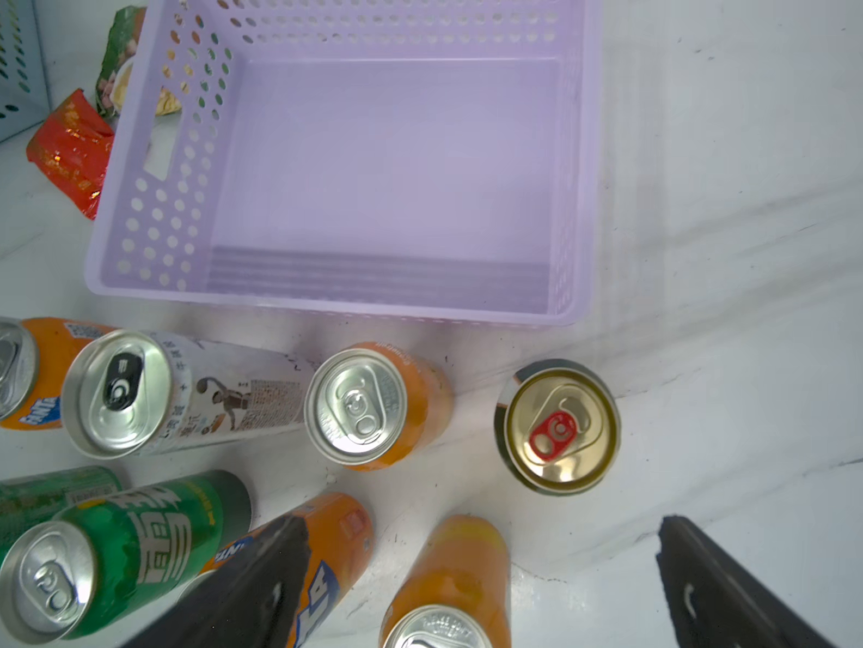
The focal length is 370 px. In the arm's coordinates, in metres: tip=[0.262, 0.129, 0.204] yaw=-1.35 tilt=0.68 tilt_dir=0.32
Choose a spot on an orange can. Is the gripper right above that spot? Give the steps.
Orange can: at (448, 607)
Spot straight below the gripper: (506, 453)
Offset right in the picture ≈ -0.023 m
Offset up in the picture ≈ -0.054 m
Picture right, in the arm's axes = (cos(yaw), sin(yaw)) = (cos(-1.35), sin(-1.35)) = (0.219, -0.976)
Picture up, in the arm's axes = (-sin(yaw), cos(yaw)) = (0.976, 0.219)
Move = offset right × picture right + offset up × picture up = -0.023 × (0.219, -0.976) + (-0.054) × (0.976, 0.219) = (-0.058, 0.011) m
Goal = tip + move = (0.262, 0.129) + (-0.058, 0.011) = (0.204, 0.140) m
Distance to move = √((-0.058)² + 0.011²) = 0.059 m
Lined up (within 0.02 m)? 0.059 ≥ 0.02, so no
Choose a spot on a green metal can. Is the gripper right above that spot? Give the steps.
Green metal can: at (67, 489)
Spot straight below the gripper: (506, 453)
Offset right in the picture ≈ -0.322 m
Offset up in the picture ≈ -0.026 m
Picture right, in the arm's axes = (cos(yaw), sin(yaw)) = (cos(-1.35), sin(-1.35)) = (0.219, -0.976)
Picture up, in the arm's axes = (-sin(yaw), cos(yaw)) = (0.976, 0.219)
Move = offset right × picture right + offset up × picture up = -0.322 × (0.219, -0.976) + (-0.026) × (0.976, 0.219) = (-0.096, 0.309) m
Goal = tip + move = (0.262, 0.129) + (-0.096, 0.309) = (0.166, 0.438) m
Distance to move = √((-0.096)² + 0.309²) = 0.324 m
Lined up (within 0.02 m)? 0.324 ≥ 0.02, so no
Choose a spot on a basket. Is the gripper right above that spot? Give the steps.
Basket: at (375, 175)
Spot straight below the gripper: (506, 453)
Offset right in the picture ≈ -0.115 m
Offset up in the picture ≈ 0.218 m
Picture right, in the arm's axes = (cos(yaw), sin(yaw)) = (cos(-1.35), sin(-1.35)) = (0.219, -0.976)
Picture up, in the arm's axes = (-sin(yaw), cos(yaw)) = (0.976, 0.219)
Move = offset right × picture right + offset up × picture up = -0.115 × (0.219, -0.976) + 0.218 × (0.976, 0.219) = (0.188, 0.160) m
Goal = tip + move = (0.262, 0.129) + (0.188, 0.160) = (0.450, 0.289) m
Distance to move = √(0.188² + 0.160²) = 0.247 m
Lined up (within 0.02 m)? 0.247 ≥ 0.02, so no
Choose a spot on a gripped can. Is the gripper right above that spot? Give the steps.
Gripped can: at (92, 564)
Spot straight below the gripper: (506, 453)
Offset right in the picture ≈ -0.208 m
Offset up in the picture ≈ -0.044 m
Picture right, in the arm's axes = (cos(yaw), sin(yaw)) = (cos(-1.35), sin(-1.35)) = (0.219, -0.976)
Picture up, in the arm's axes = (-sin(yaw), cos(yaw)) = (0.976, 0.219)
Move = offset right × picture right + offset up × picture up = -0.208 × (0.219, -0.976) + (-0.044) × (0.976, 0.219) = (-0.088, 0.193) m
Goal = tip + move = (0.262, 0.129) + (-0.088, 0.193) = (0.174, 0.322) m
Distance to move = √((-0.088)² + 0.193²) = 0.212 m
Lined up (within 0.02 m)? 0.212 ≥ 0.02, so no
